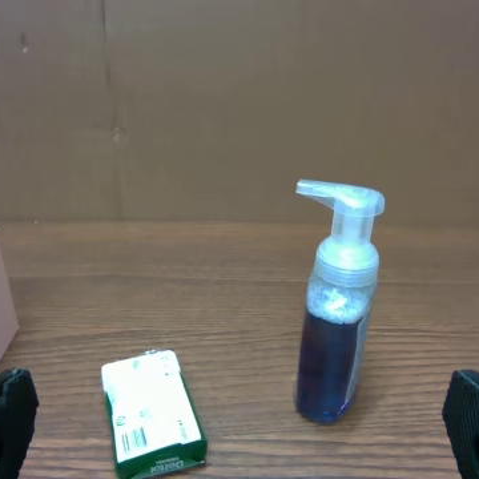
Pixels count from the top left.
Query: Would a small leftward step of the gripper, as seen by the wrist camera, shrink its side-to-side gap to the bottle seen at column 342, row 280?
Result: no
Query: Answer false or true: in the wrist camera view, the gripper is to the right of the bottle seen at column 342, row 280.
Result: false
